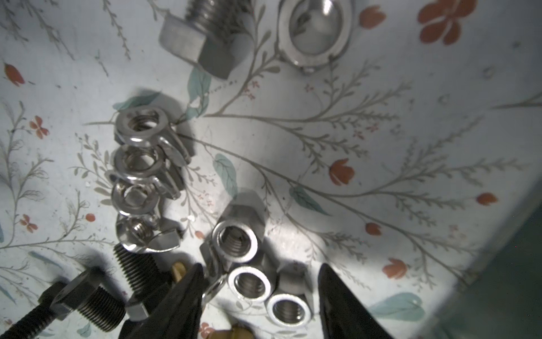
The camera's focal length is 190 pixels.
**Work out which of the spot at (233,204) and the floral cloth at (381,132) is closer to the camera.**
floral cloth at (381,132)

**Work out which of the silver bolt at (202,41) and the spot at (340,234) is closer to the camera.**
silver bolt at (202,41)

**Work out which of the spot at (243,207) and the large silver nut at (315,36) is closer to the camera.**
large silver nut at (315,36)

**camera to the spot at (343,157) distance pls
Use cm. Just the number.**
8.4

